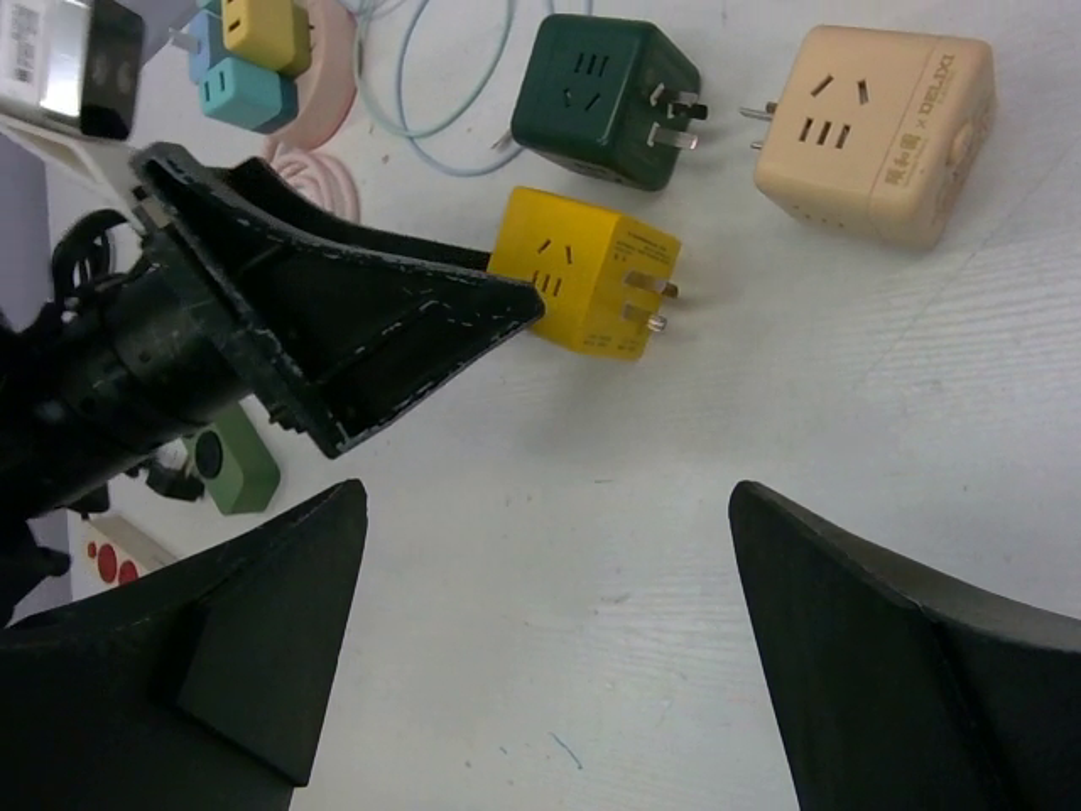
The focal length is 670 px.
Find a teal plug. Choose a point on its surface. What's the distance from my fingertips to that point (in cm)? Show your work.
Where the fingertips would meet: at (547, 496), depth ≈ 14.9 cm
Teal plug: at (242, 93), depth ≈ 39.8 cm
Forward = object depth - fingertip depth = 39.8 - 14.9 = 24.9 cm
Right of the fingertips ≈ -18.8 cm
Down from the fingertips ≈ -21.3 cm
Total distance = sqrt(forward^2 + right^2 + down^2) = sqrt(24.9^2 + (-18.8)^2 + (-21.3)^2) = 37.8 cm
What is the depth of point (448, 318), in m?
0.220
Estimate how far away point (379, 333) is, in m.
0.213
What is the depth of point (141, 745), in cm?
6.9
